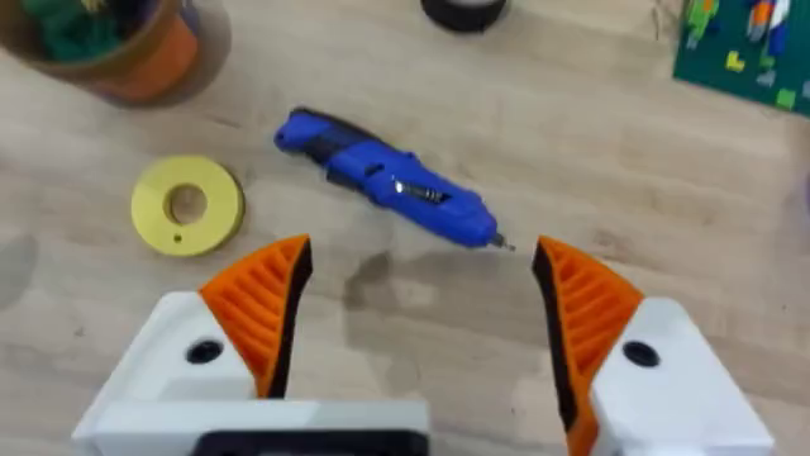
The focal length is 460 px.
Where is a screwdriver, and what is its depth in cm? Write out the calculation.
Position in the image: (385, 181)
Endpoints: (283, 123), (499, 232)
Apparent size = √((499 - 283)² + (232 - 123)²) = 242 px
Actual size ≈ 20.2 cm
Depth = focal length · actual size / apparent size = 460 · 20.2 / 242 = 38.4 cm
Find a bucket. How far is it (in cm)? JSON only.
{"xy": [123, 50], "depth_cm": 32.5}
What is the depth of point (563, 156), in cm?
43.5
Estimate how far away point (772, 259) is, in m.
0.432
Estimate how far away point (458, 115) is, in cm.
43.5
